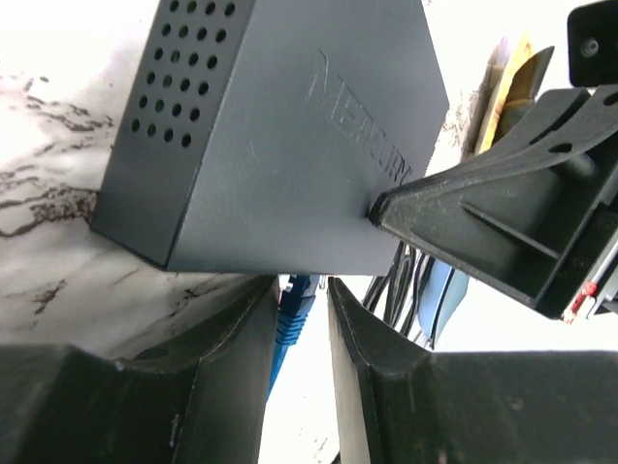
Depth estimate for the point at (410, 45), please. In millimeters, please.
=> 133
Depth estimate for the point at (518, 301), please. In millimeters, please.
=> 159
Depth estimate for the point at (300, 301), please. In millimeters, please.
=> 143
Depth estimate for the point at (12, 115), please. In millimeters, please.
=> 63
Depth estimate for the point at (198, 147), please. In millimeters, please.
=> 68
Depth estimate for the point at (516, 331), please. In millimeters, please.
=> 672
